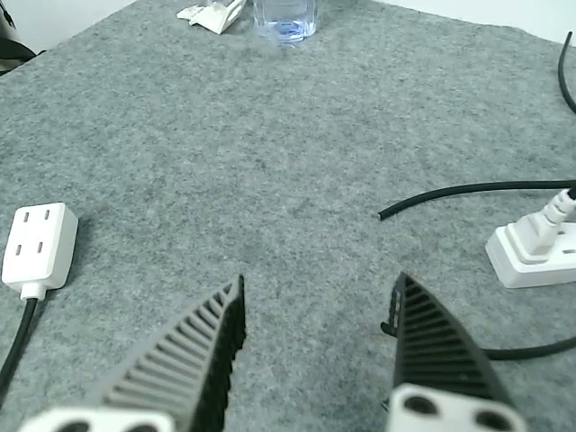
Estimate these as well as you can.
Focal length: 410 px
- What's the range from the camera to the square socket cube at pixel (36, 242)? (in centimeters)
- Roughly 22.7cm from the viewpoint.
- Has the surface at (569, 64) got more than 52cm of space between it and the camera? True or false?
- false
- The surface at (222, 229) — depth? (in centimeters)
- Maybe 25.1cm.
